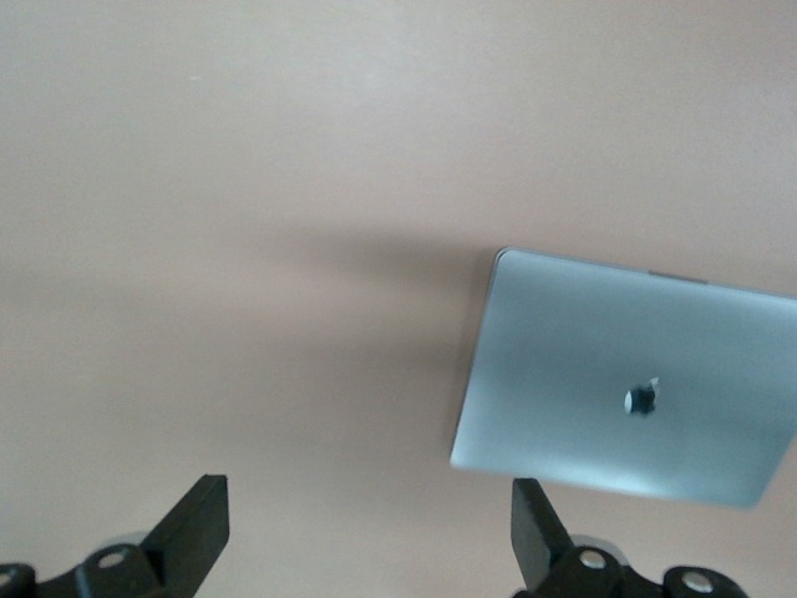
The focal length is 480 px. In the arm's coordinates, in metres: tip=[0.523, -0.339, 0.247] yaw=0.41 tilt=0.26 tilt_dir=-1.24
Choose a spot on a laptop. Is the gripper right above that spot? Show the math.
Laptop: at (627, 380)
Spot straight below the gripper: (395, 275)
Gap right in the picture ≈ 0.201 m
Gap up in the picture ≈ -0.095 m
Picture right, in the arm's axes = (cos(yaw), sin(yaw)) = (cos(0.41), sin(0.41)) = (0.917, 0.399)
Picture up, in the arm's axes = (-sin(yaw), cos(yaw)) = (-0.399, 0.917)
Move = gap right × picture right + gap up × picture up = 0.201 × (0.917, 0.399) + (-0.095) × (-0.399, 0.917) = (0.222, -0.007) m
New position = tip + move = (0.523, -0.339) + (0.222, -0.007) = (0.745, -0.346) m
Length of the move = √(0.222² + (-0.007)²) = 0.222 m
Lined up (within 0.02 m)? 0.222 ≥ 0.02, so no
